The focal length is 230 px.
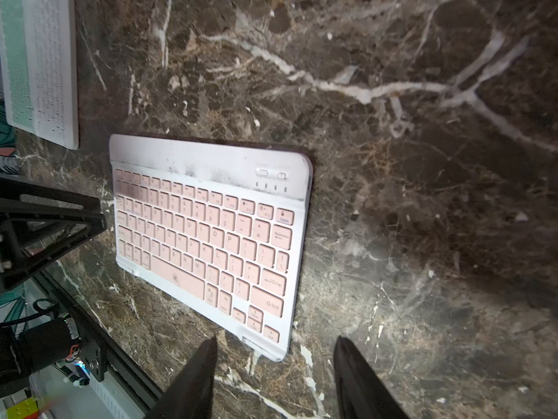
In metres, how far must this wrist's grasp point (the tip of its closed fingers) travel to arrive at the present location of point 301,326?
0.087

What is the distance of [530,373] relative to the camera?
0.112 metres

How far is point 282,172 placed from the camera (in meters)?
0.161

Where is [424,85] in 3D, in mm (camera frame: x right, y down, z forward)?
(73, -58, 122)

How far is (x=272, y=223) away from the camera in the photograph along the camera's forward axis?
0.174 metres

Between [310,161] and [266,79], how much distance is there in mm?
64

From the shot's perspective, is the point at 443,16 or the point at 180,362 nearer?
the point at 443,16

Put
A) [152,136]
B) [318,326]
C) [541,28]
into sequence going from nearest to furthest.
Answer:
[541,28] < [318,326] < [152,136]

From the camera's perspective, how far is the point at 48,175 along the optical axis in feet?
1.271

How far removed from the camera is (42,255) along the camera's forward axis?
0.600 feet

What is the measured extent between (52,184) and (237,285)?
1.319ft

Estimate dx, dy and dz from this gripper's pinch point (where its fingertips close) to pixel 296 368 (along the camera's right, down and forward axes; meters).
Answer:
(0.015, 0.062, 0.085)

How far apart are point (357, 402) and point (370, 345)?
0.297 ft

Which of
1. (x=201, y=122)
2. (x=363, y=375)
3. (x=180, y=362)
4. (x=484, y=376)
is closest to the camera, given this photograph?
(x=363, y=375)

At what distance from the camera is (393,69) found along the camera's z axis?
0.127 metres

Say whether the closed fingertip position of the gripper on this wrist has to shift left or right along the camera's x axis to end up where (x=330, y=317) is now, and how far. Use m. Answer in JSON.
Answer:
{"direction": "right", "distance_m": 0.037}

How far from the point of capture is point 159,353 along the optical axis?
277 millimetres

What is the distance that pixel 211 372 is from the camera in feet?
0.272

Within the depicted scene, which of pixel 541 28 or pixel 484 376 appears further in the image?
pixel 484 376

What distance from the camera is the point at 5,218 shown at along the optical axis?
0.528ft

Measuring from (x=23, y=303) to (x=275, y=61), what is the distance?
79.8 centimetres

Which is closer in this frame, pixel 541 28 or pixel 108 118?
pixel 541 28

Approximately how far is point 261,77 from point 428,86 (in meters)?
0.103

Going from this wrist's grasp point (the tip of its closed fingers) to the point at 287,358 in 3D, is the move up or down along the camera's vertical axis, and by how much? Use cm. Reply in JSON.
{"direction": "down", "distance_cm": 5.7}

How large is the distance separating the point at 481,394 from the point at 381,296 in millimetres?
63

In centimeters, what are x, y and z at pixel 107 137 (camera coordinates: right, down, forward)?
(-20.6, -8.0, 27.8)

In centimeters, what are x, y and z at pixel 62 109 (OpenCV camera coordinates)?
(-29.8, -12.8, 31.8)
